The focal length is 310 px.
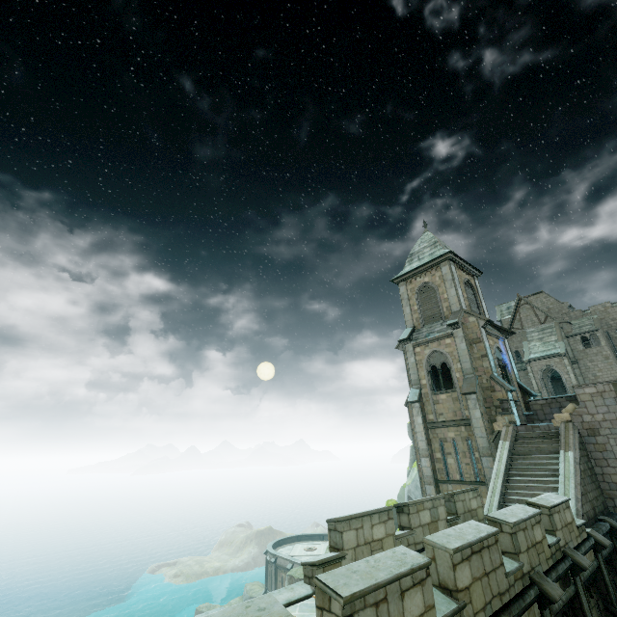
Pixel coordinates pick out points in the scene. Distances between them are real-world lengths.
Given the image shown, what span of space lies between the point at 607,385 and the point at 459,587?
15.1 meters

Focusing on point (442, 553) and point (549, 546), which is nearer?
point (442, 553)

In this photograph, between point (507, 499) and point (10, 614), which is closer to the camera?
point (507, 499)

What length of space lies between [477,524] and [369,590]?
444 centimetres

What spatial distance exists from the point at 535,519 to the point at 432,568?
4.73 meters

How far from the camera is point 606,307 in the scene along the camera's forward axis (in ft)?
140

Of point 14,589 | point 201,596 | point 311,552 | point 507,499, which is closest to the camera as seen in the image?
point 507,499

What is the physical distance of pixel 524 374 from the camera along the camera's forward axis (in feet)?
149

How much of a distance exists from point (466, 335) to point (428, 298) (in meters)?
4.80

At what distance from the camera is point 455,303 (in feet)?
77.3

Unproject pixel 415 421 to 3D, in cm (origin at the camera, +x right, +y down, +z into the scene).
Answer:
(778, 827, 2253)

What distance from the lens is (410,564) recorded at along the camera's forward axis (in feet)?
17.4

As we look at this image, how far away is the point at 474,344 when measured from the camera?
71.3 feet

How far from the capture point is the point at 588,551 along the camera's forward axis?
1012 centimetres

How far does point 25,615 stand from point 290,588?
349 ft

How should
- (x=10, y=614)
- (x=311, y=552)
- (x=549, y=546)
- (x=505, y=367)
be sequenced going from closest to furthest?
1. (x=549, y=546)
2. (x=505, y=367)
3. (x=311, y=552)
4. (x=10, y=614)

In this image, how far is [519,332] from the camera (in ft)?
156

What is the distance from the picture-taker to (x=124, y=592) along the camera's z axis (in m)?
78.0

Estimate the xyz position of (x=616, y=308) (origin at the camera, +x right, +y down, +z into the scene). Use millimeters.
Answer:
(41716, -65, 41781)

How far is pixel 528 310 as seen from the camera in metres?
47.4

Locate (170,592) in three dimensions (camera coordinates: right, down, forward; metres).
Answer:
(-27.19, 55.79, 60.62)

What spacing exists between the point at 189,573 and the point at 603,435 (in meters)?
82.2

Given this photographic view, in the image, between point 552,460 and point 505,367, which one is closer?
point 552,460
